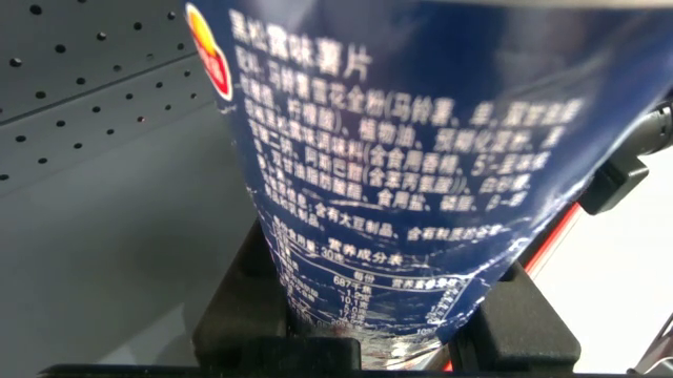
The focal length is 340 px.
Q: What's the depth of point (558, 252) in this frame? Tell me briefly.
A: 0.301 meters.
